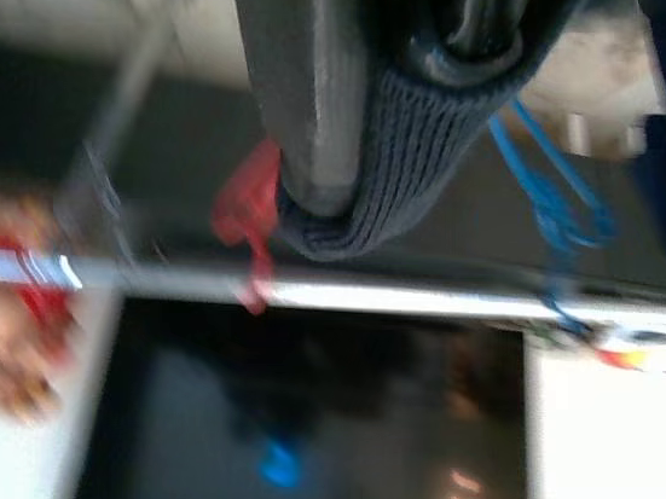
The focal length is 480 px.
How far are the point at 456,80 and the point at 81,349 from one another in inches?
42.81

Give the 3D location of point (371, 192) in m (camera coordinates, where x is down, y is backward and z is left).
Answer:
(-0.008, -0.071, -0.006)

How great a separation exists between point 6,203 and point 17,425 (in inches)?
17.70

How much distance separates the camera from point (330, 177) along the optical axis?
0.237ft

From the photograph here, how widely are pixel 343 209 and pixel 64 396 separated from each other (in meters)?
1.09

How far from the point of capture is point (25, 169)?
854 mm

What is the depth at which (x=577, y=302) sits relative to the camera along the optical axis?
497 millimetres

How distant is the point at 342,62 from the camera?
0.08 metres

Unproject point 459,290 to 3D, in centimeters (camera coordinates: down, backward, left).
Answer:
(4.0, -49.1, -12.7)

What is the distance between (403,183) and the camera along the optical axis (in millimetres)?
72

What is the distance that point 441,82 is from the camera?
7.4 cm

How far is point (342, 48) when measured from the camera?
0.246 feet

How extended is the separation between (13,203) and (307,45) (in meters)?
1.01

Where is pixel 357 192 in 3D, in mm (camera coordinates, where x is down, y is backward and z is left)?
(-9, -73, -4)

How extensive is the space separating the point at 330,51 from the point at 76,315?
1.09 meters

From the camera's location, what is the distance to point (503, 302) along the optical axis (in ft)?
1.59

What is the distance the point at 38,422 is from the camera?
38.19 inches
